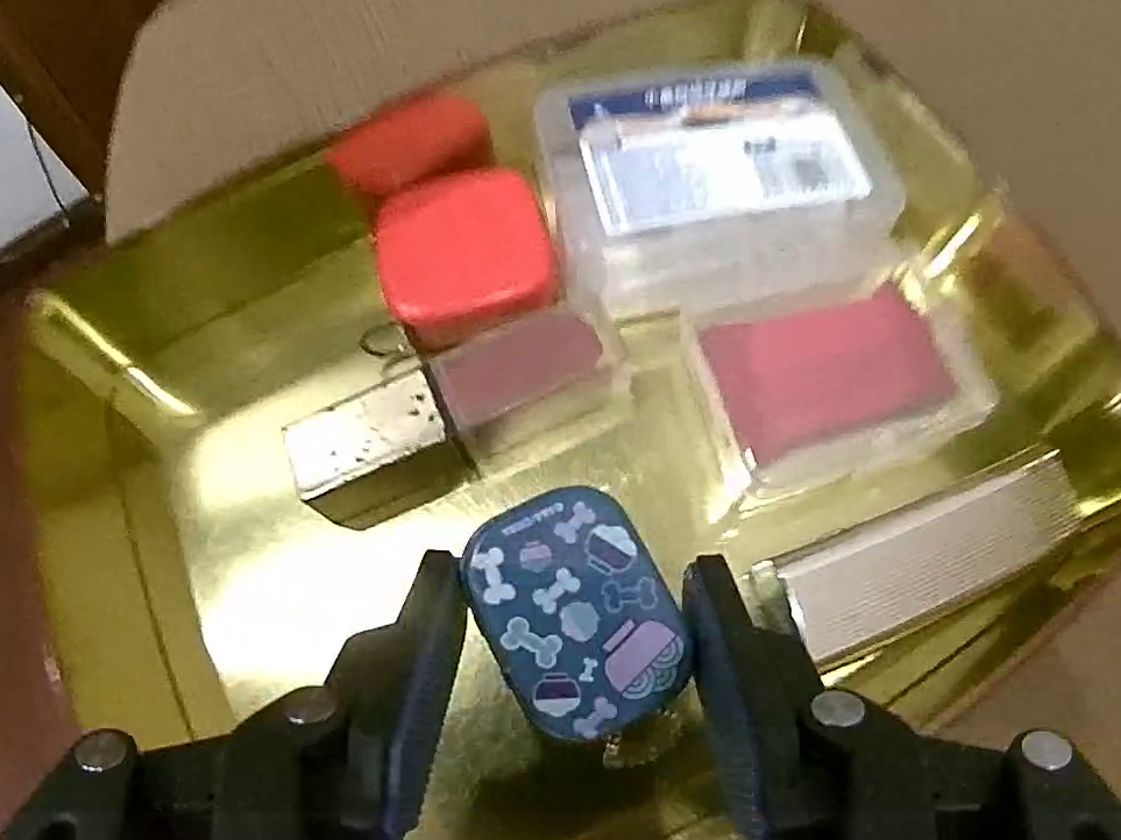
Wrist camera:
Query: Which of the small blue bone-patterned case or the silver block is the shorter distance from the camera?
[A] the silver block [B] the small blue bone-patterned case
Result: B
Query: Edge to edge, how wide is the small blue bone-patterned case?
[A] 109 millimetres [B] 57 millimetres [C] 30 millimetres
Result: C
